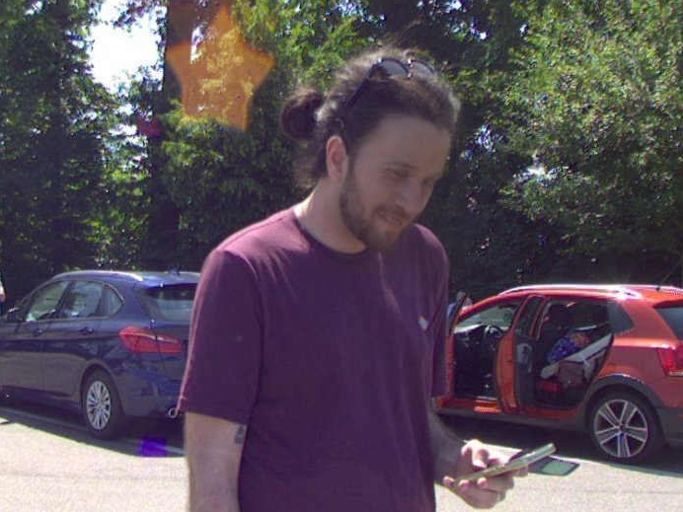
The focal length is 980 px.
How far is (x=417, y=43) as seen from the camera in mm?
1595

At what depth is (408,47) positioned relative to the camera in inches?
64.3

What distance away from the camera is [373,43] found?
1594 millimetres

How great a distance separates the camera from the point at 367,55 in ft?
5.09

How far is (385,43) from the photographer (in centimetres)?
159
